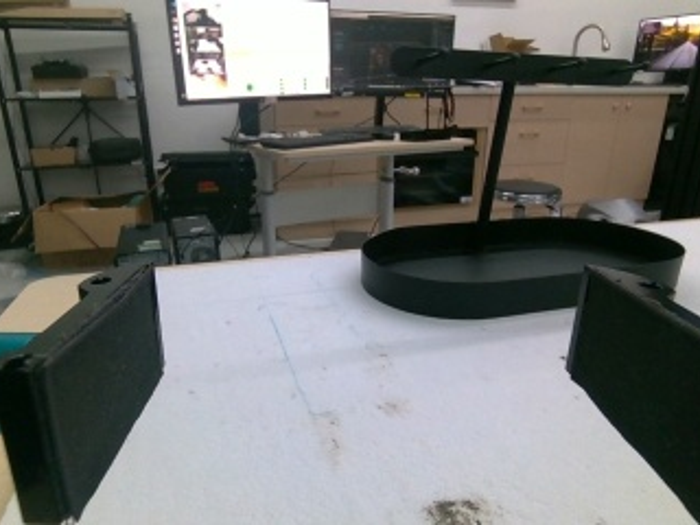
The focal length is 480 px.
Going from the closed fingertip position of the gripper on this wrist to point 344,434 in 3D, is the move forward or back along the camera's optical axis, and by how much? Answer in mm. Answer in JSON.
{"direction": "forward", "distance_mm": 124}

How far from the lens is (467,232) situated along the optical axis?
502mm

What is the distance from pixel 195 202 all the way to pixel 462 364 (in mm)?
2575

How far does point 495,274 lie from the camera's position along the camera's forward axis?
45.0 centimetres

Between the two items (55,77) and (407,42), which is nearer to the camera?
(407,42)

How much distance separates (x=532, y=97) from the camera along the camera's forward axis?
9.562 ft

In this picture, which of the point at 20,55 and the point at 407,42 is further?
the point at 20,55

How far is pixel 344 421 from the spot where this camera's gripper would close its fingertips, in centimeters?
15.4

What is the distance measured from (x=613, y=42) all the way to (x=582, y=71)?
3.740m

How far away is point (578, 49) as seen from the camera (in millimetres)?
3491

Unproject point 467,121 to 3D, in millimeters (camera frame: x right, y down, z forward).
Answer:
(683, -832, 2849)

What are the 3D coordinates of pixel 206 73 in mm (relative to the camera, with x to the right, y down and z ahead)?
(-491, -647, 1588)

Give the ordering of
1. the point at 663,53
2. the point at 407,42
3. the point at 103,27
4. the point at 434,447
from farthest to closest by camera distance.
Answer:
1. the point at 663,53
2. the point at 103,27
3. the point at 407,42
4. the point at 434,447

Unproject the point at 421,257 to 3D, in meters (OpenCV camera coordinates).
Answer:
(0.071, -0.006, 0.486)

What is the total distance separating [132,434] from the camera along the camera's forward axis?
233 millimetres

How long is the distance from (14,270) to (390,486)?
8.816 feet

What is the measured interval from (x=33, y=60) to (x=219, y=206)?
137.9 centimetres

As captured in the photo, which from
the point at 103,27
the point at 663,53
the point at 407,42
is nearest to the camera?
the point at 407,42

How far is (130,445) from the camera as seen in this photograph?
0.740 ft

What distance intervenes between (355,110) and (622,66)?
7.493 feet

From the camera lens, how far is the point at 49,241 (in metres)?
2.240

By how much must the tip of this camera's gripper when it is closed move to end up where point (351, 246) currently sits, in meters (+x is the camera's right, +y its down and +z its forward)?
(-0.001, -0.093, 2.370)

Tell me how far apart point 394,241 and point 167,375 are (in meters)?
0.263

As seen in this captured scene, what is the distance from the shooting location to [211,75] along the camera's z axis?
1.597 meters

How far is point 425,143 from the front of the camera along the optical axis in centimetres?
171.0

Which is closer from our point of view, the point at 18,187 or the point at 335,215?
the point at 335,215

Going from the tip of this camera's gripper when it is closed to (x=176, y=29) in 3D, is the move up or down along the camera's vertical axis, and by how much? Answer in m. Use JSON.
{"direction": "up", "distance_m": 0.762}
